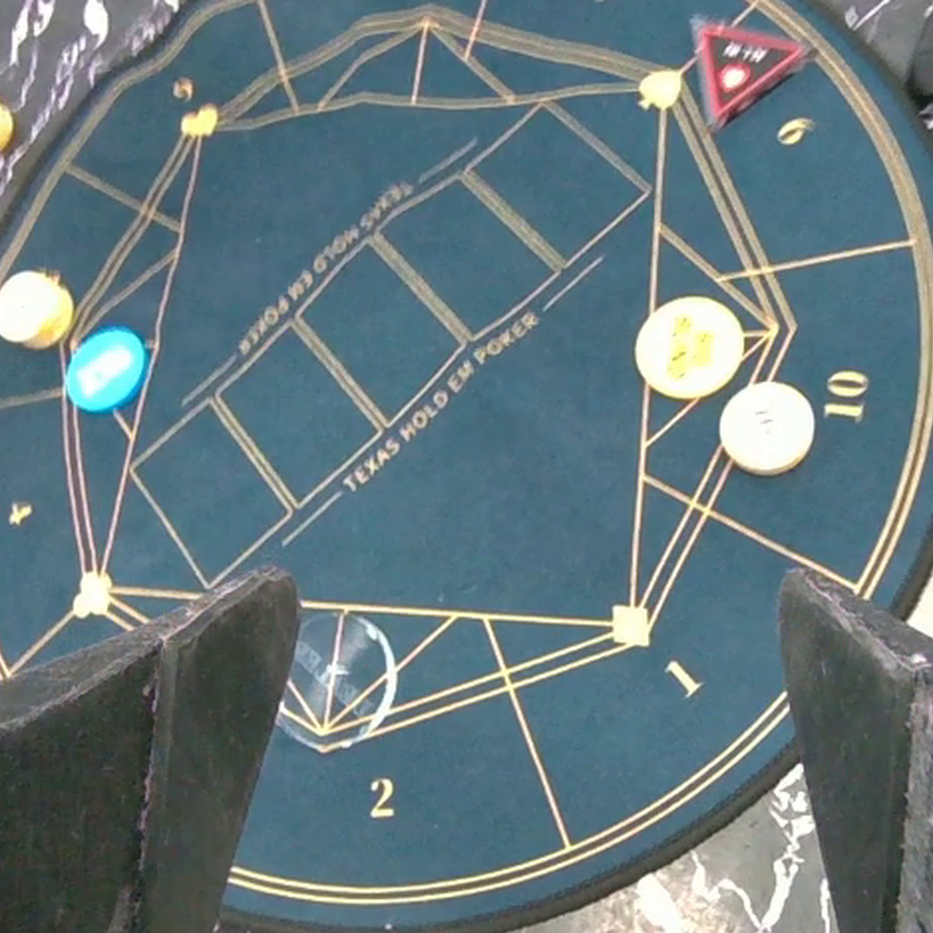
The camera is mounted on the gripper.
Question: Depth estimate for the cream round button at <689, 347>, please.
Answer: 41.6 centimetres

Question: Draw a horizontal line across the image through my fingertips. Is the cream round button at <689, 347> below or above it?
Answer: above

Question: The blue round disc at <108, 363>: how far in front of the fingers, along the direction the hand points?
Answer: 28.9 centimetres

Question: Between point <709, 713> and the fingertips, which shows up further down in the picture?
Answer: point <709, 713>

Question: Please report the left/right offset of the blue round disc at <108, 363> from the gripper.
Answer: 25.5 centimetres left

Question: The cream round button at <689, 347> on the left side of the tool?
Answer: no

